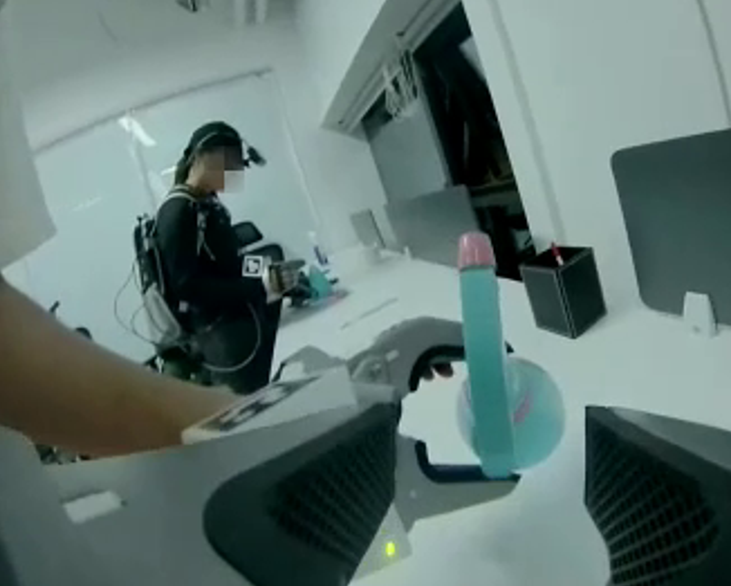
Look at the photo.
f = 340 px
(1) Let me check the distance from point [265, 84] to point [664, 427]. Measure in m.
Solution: 2.93
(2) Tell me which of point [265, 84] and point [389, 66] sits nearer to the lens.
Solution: point [389, 66]
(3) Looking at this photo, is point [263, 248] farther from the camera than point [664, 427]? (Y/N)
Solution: Y
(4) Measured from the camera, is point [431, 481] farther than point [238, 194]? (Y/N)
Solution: N
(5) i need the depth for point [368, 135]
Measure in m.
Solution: 2.56
